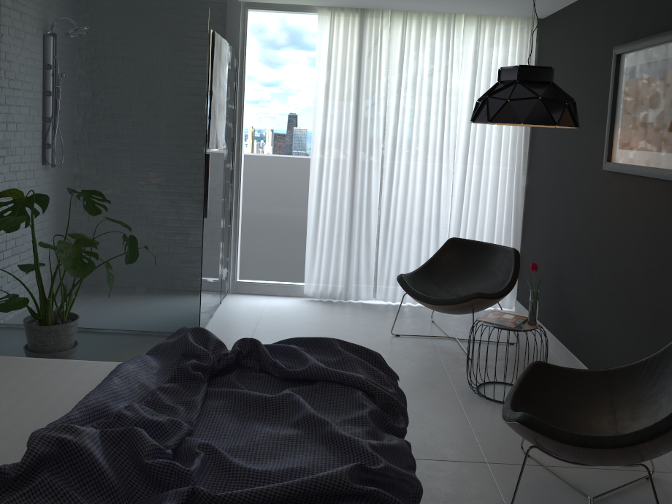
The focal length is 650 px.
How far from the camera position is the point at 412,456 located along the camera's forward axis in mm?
2187

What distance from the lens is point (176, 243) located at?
4.43 m

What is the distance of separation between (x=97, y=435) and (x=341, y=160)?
12.9 ft

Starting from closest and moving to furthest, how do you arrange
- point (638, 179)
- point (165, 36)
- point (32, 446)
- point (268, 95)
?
point (32, 446)
point (638, 179)
point (165, 36)
point (268, 95)

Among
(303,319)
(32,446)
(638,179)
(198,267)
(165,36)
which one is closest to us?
(32,446)

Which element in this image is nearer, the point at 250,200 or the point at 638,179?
the point at 638,179

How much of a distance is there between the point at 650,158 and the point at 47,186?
12.2 feet

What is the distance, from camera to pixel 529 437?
252 centimetres

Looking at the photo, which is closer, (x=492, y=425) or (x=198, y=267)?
(x=492, y=425)

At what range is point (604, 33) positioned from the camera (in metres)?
3.92

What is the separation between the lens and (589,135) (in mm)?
4121

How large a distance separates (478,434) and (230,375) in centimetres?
148

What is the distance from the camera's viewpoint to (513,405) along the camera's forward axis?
9.18ft

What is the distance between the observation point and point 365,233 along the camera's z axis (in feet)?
18.2

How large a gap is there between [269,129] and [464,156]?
1.69m

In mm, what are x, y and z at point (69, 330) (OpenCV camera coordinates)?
(-1559, 455, 3830)

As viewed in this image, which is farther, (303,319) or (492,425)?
(303,319)

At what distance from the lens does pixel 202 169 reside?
14.2ft

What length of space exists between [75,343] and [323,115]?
2.61 metres

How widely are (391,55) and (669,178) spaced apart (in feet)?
9.15

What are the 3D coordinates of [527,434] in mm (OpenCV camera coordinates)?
(726, 689, 2511)

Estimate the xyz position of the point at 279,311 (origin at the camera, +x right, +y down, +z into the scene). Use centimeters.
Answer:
(-46, 47, 526)

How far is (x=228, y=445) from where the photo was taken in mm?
2029
